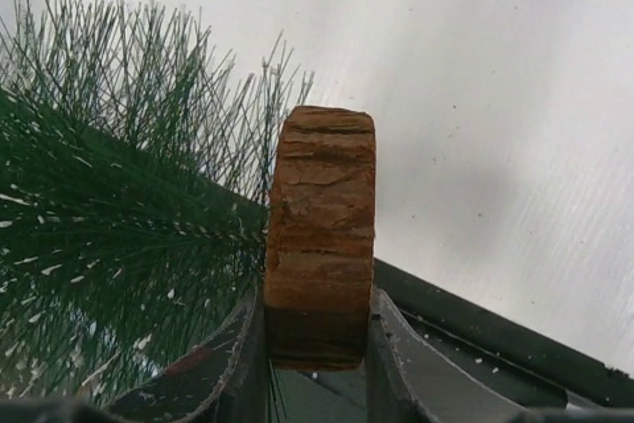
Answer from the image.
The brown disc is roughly 2.5 cm across.
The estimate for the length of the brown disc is 6.9 cm.
